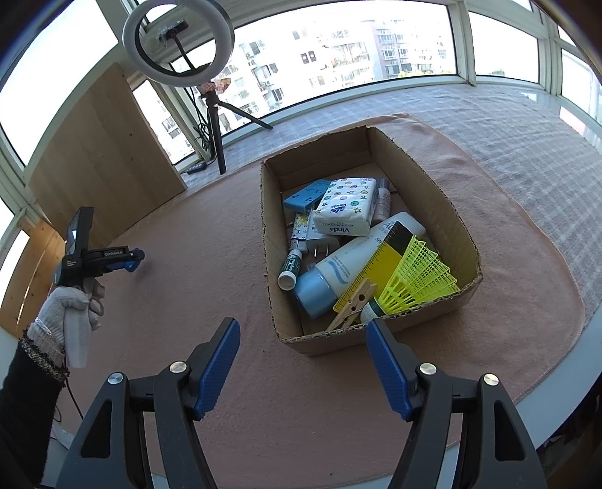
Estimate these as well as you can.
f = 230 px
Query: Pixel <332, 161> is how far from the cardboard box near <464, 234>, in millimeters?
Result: around 223 millimeters
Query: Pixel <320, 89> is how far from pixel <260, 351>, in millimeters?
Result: around 656 millimeters
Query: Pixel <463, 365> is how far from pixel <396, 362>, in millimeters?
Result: around 142 millimeters
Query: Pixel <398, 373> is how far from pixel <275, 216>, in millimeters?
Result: around 238 millimeters
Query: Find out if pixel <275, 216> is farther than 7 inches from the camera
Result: yes
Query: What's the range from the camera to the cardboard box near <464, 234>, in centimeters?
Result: around 15.7 centimeters
